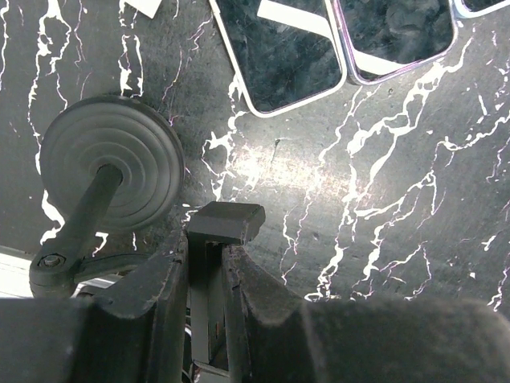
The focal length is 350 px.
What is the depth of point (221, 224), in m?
0.127
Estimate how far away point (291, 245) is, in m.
0.320
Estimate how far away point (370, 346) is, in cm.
3.1
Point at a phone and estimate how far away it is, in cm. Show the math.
Position in the image: (280, 34)
Edges: (231, 61), (336, 23)
Apparent span = √((336 − 231)² + (61 − 23)²) = 112 px
Real span ≈ 7.7 cm
Distance from the camera = focal length × real span ÷ apparent span = 350 × 7.7 ÷ 112 = 24.1 cm
